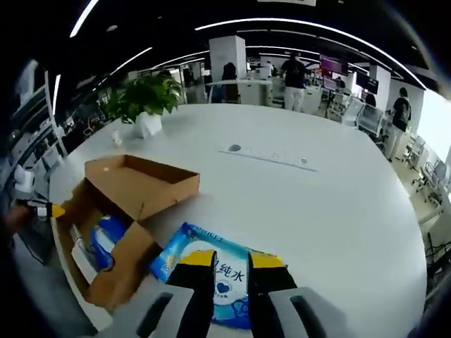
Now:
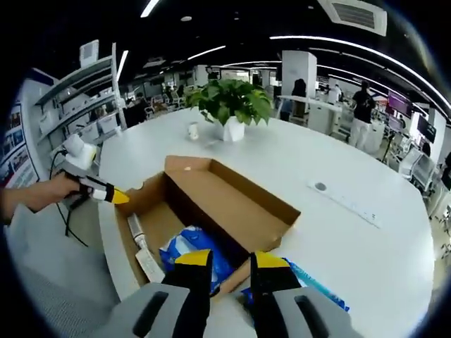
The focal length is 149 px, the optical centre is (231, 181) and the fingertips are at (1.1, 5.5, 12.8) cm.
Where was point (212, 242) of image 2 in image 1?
[121, 223]
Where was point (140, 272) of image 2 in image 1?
[78, 272]
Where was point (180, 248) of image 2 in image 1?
[98, 237]
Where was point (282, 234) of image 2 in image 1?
[177, 198]
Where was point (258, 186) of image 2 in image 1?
[161, 164]
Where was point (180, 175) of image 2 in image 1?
[99, 176]
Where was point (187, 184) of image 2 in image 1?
[102, 182]
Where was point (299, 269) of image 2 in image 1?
[200, 230]
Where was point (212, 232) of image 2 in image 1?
[120, 215]
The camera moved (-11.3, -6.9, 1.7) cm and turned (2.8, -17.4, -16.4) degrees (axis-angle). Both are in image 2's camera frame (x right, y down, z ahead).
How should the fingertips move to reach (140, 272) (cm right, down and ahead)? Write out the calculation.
Match in image 1: (78, 272)
Lens distortion: too large to triangulate
Estimated depth ≈ 17.2 cm
Right of the camera ≈ -14.4 cm
Down from the camera ≈ 14.4 cm
From the fingertips = (right, down, depth) - fingertips = (-14.4, 14.4, 17.2) - (1.1, 5.5, 12.8) = (-15.5, 8.9, 4.4) cm
If I closed now, would that point be between the fingertips? no
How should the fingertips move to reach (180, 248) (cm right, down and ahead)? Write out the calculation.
Match in image 1: (98, 237)
Lens distortion: too large to triangulate
Estimated depth ≈ 21.8 cm
Right of the camera ≈ -8.5 cm
Down from the camera ≈ 11.1 cm
From the fingertips = (right, down, depth) - fingertips = (-8.5, 11.1, 21.8) - (1.1, 5.5, 12.8) = (-9.6, 5.6, 9.0) cm
If I closed now, would that point be between the fingertips? no
